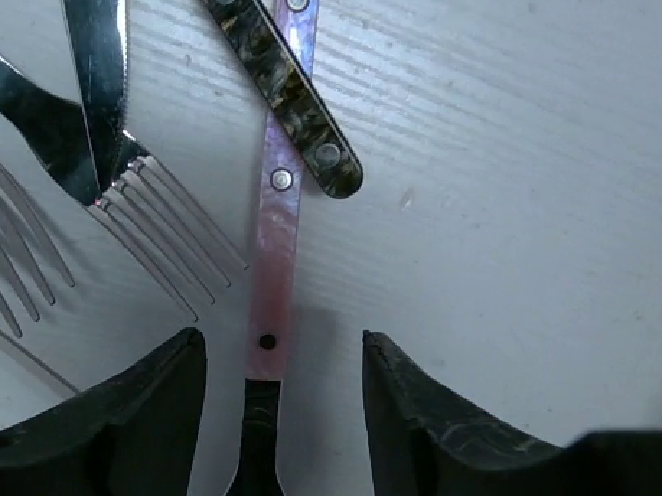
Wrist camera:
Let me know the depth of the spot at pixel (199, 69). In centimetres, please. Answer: 15.5 centimetres
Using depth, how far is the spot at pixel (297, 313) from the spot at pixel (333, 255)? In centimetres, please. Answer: 2.1 centimetres
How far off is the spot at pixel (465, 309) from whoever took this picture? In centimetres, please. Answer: 18.1 centimetres
